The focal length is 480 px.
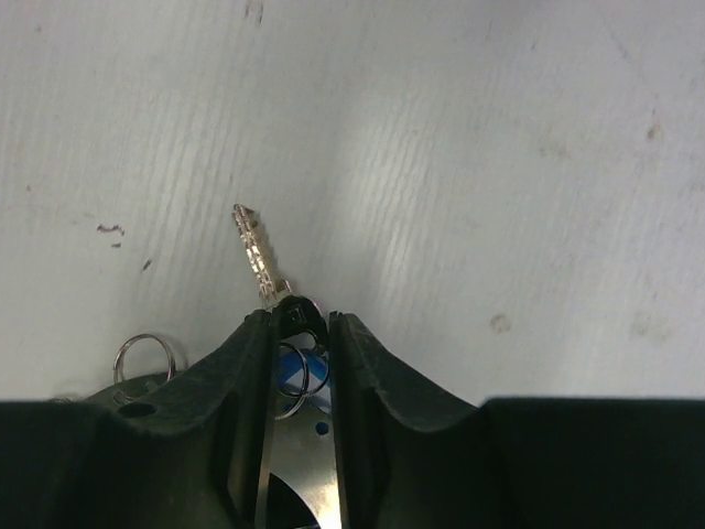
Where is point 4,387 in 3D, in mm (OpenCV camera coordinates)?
(-117, 42, 151)

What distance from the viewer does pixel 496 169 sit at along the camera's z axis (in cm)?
15.6

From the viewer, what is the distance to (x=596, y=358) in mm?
165

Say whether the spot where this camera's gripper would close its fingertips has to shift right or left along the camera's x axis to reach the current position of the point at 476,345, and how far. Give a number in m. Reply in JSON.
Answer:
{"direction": "right", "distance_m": 0.056}

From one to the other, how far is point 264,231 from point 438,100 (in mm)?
69

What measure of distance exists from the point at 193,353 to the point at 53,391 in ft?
0.164

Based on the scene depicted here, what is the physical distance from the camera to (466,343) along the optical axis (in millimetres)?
161

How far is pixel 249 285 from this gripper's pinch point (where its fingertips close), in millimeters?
22

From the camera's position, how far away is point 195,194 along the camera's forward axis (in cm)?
15.0

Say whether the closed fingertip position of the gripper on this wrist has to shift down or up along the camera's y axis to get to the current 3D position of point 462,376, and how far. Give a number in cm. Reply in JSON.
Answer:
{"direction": "down", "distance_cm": 1.9}

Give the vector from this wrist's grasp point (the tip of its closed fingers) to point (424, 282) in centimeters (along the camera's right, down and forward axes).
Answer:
(3.9, -1.2, 0.9)

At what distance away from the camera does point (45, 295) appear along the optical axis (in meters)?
0.149

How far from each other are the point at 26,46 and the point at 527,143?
0.161 m

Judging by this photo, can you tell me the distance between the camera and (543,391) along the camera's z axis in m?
0.165

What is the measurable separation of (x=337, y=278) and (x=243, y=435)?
7.5cm

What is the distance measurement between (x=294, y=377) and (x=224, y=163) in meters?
0.072

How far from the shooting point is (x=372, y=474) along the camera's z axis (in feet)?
0.229

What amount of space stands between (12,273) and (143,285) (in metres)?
0.044

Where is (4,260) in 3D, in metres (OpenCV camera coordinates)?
(-0.114, -0.001, 0.147)

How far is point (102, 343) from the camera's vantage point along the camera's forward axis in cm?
15.2

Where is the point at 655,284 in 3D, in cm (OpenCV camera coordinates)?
(9.9, 0.7, 16.4)

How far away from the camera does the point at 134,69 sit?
14.4 cm
